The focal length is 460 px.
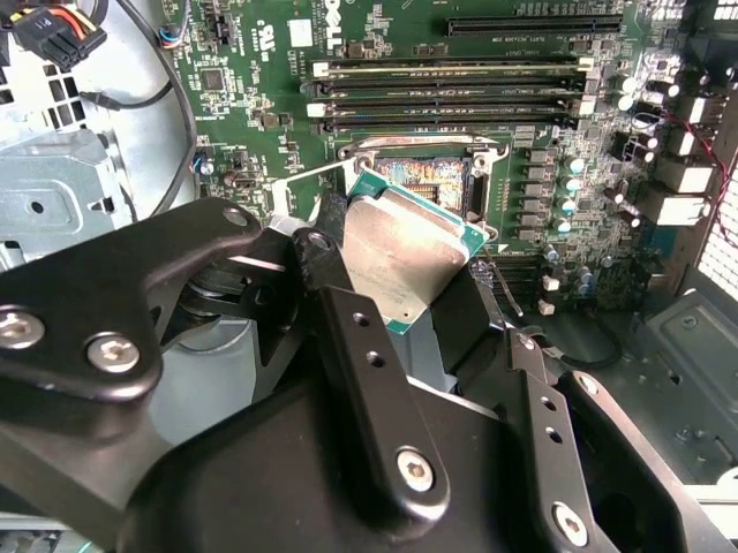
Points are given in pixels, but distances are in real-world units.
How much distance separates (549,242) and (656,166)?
0.250 feet

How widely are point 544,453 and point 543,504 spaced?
0.012m

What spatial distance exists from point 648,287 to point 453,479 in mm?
277

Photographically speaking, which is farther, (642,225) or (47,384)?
(642,225)

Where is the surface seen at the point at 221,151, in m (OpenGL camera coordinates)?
(-0.090, 0.076, -0.280)

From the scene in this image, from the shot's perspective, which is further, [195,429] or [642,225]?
[642,225]

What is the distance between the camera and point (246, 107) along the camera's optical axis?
0.876ft

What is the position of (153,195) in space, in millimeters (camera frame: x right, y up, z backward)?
(-145, 53, -307)

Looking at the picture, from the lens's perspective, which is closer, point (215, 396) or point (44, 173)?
point (44, 173)

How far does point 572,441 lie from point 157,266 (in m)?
0.085

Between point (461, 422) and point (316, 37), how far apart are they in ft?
0.755

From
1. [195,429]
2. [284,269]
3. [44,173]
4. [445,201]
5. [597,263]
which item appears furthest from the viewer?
[597,263]

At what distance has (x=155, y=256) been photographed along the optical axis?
0.086 meters

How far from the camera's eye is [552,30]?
24.1 cm

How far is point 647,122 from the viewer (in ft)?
0.853

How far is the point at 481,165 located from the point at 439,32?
0.077 meters

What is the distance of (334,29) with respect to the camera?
246 mm

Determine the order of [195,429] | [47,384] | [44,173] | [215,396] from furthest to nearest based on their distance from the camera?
[215,396] > [195,429] > [44,173] > [47,384]

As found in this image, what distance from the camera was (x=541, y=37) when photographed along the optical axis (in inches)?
9.60

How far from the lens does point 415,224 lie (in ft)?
0.513

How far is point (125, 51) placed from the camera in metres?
0.260

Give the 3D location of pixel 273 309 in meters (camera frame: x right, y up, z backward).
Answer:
(-0.024, -0.009, -0.116)

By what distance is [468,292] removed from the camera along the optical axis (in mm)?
147
